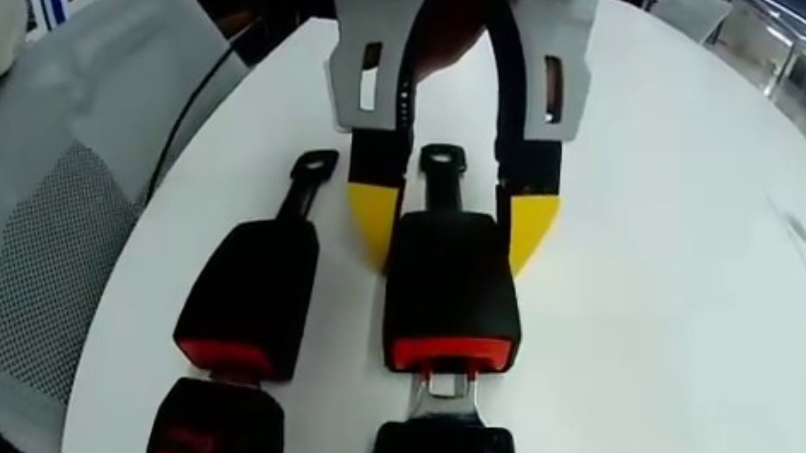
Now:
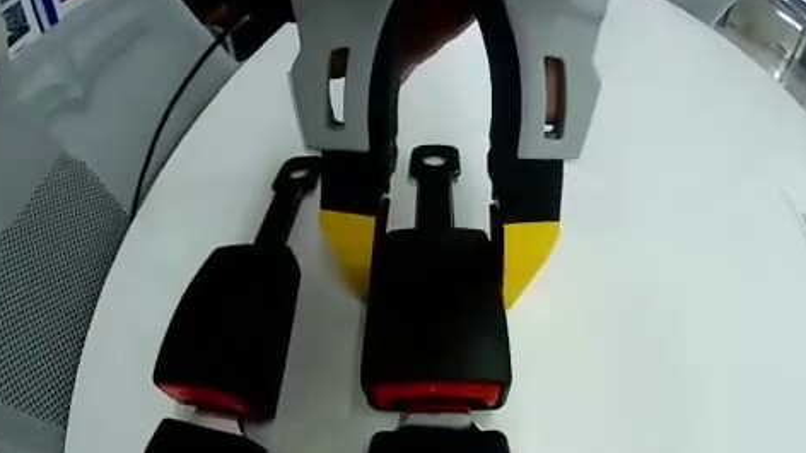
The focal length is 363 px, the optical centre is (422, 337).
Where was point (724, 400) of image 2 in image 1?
[716, 378]
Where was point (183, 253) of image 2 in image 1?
[199, 235]
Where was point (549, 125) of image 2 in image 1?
[548, 114]
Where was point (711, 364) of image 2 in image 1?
[702, 345]
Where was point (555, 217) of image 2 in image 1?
[555, 192]
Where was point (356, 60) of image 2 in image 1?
[387, 53]
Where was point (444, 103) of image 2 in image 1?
[450, 110]
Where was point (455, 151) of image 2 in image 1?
[460, 150]
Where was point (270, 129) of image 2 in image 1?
[287, 123]
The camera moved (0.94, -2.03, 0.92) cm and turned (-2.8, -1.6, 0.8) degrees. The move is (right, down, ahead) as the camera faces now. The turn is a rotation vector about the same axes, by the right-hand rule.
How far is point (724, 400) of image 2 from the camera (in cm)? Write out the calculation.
In image 1: (716, 378)
Lens distortion: too large to triangulate
Depth by eye ≈ 14.2 cm
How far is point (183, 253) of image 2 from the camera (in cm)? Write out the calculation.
In image 1: (199, 235)
Lens distortion: too large to triangulate
Depth by eye ≈ 17.9 cm
